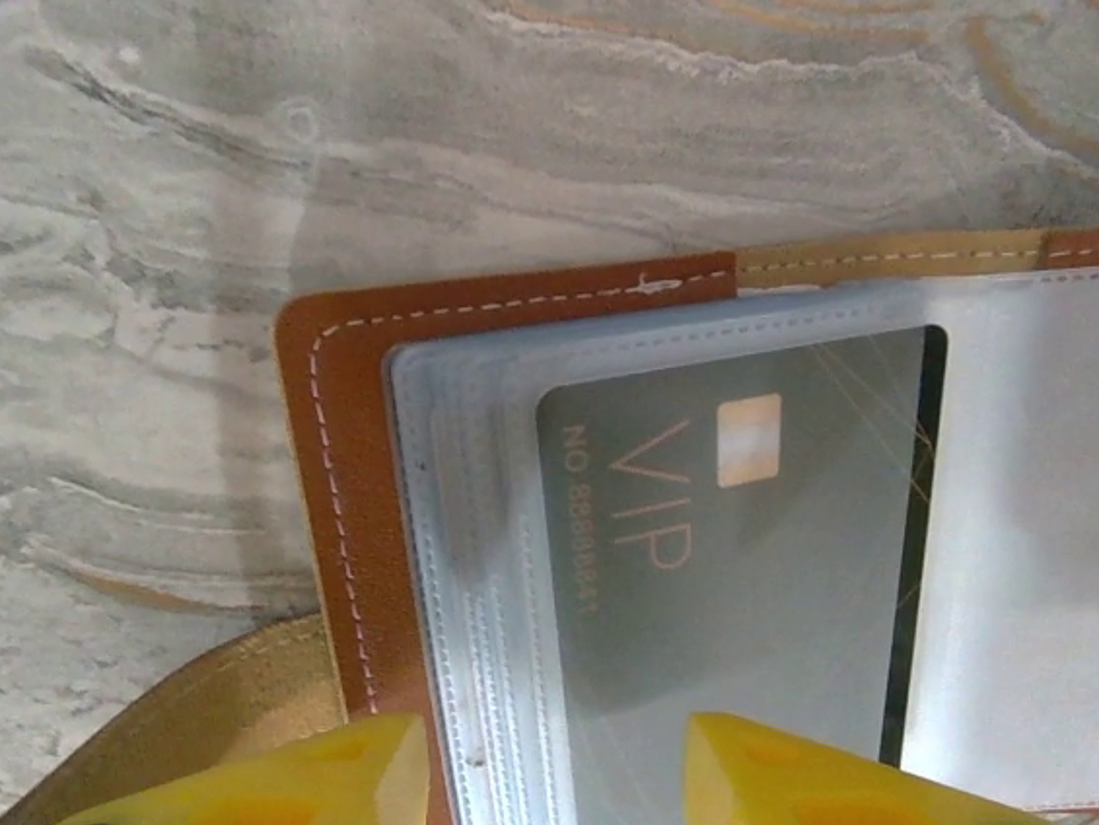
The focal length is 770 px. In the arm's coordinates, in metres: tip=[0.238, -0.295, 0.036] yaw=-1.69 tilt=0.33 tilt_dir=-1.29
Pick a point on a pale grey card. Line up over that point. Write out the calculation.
Pale grey card: pixel (730, 623)
Spot straight below the gripper: (538, 718)
Offset right in the picture ≈ 0.026 m
Offset up in the picture ≈ 0.011 m
Picture right, in the arm's axes = (cos(yaw), sin(yaw)) = (cos(-1.69), sin(-1.69)) = (-0.119, -0.993)
Picture up, in the arm's axes = (-sin(yaw), cos(yaw)) = (0.993, -0.119)
Move = offset right × picture right + offset up × picture up = 0.026 × (-0.119, -0.993) + 0.011 × (0.993, -0.119) = (0.008, -0.027) m
Goal = tip + move = (0.238, -0.295) + (0.008, -0.027) = (0.246, -0.322) m
Length of the move = √(0.008² + (-0.027)²) = 0.028 m
Lined up before moving (within 0.02 m)? 0.028 ≥ 0.02, so no
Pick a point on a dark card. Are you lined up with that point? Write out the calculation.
Dark card: pixel (911, 565)
Spot straight below the gripper: (538, 718)
Offset right in the picture ≈ 0.054 m
Offset up in the picture ≈ 0.015 m
Picture right, in the arm's axes = (cos(yaw), sin(yaw)) = (cos(-1.69), sin(-1.69)) = (-0.119, -0.993)
Picture up, in the arm's axes = (-sin(yaw), cos(yaw)) = (0.993, -0.119)
Move = offset right × picture right + offset up × picture up = 0.054 × (-0.119, -0.993) + 0.015 × (0.993, -0.119) = (0.008, -0.055) m
Goal = tip + move = (0.238, -0.295) + (0.008, -0.055) = (0.246, -0.350) m
Length of the move = √(0.008² + (-0.055)²) = 0.056 m
Lined up (within 0.02 m)? 0.056 ≥ 0.02, so no
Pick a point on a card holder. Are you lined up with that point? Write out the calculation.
Card holder: pixel (351, 487)
Spot straight below the gripper: (538, 718)
Offset right in the picture ≈ -0.021 m
Offset up in the picture ≈ 0.032 m
Picture right, in the arm's axes = (cos(yaw), sin(yaw)) = (cos(-1.69), sin(-1.69)) = (-0.119, -0.993)
Picture up, in the arm's axes = (-sin(yaw), cos(yaw)) = (0.993, -0.119)
Move = offset right × picture right + offset up × picture up = -0.021 × (-0.119, -0.993) + 0.032 × (0.993, -0.119) = (0.034, 0.017) m
Goal = tip + move = (0.238, -0.295) + (0.034, 0.017) = (0.272, -0.278) m
Length of the move = √(0.034² + 0.017²) = 0.038 m
Lined up (within 0.02 m)? 0.038 ≥ 0.02, so no
